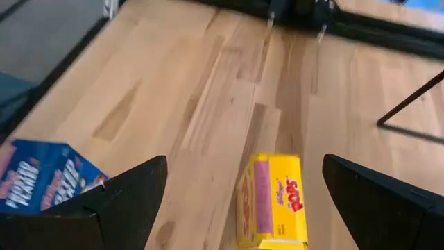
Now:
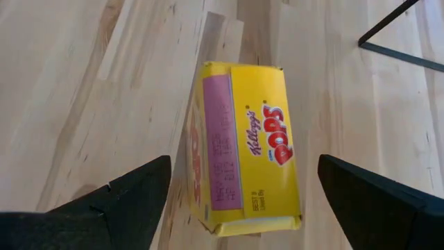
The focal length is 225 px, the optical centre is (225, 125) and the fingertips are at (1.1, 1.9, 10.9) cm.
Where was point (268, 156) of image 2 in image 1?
[287, 206]
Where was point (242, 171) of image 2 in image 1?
[273, 213]
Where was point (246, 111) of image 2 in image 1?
[276, 181]
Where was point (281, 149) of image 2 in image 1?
[295, 203]
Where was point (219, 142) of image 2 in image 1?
[261, 197]
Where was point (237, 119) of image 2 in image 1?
[271, 185]
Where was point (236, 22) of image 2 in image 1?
[275, 110]
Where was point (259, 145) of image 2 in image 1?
[283, 200]
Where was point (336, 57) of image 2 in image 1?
[356, 135]
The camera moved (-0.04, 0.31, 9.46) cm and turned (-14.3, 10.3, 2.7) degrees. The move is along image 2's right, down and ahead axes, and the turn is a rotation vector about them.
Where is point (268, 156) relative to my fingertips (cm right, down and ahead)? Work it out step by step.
Match in image 1: (287, 206)
Lens distortion: small
Corrected for the turn = (287, 206) rotated by (14.3, -10.3, -2.7) degrees = (245, 143)
Shift in x = 245 - 268 = -23 px
Pixels from centre = 245 - 225 = 20 px
Depth = (focal length * move right - pixels from centre * move ahead) / shift = (225 * (-0.04) - 20 * 9.46) / (-23) = (-9 - 189.2) / (-23) = -198.2 / (-23) = 8.6 cm
Right of the camera = (x - centre x) * depth / focal length = (268 - 225) * 8.6 / 225 = 1.6 cm
Down from the camera = (y - centre y) * depth / focal length = (156 - 125) * 8.6 / 225 = 1.2 cm
Offset = (right, down, depth) - fingertips = (1.6, 1.2, 8.6) - (1.1, 1.9, 10.9) = (0.5, -0.7, -2.3) cm
Between the fingers? maybe
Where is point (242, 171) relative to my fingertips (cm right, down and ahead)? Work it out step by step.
Match in image 1: (273, 213)
Lens distortion: small
Corrected for the turn = (273, 213) rotated by (14.3, -10.3, -2.7) degrees = (233, 150)
Shift in y = 150 - 171 = -21 px
Pixels from centre = 150 - 125 = 25 px
Depth = (focal length * move down - pixels from centre * move ahead) / shift = (225 * 0.31 - 25 * 9.46) / (-21) = (69.75 - 236.5) / (-21) = -166.75 / (-21) = 7.9 cm
Right of the camera = (x - centre x) * depth / focal length = (242 - 225) * 7.9 / 225 = 0.6 cm
Down from the camera = (y - centre y) * depth / focal length = (171 - 125) * 7.9 / 225 = 1.6 cm
Offset = (right, down, depth) - fingertips = (0.6, 1.6, 7.9) - (1.1, 1.9, 10.9) = (-0.5, -0.3, -3.0) cm
Between the fingers? maybe
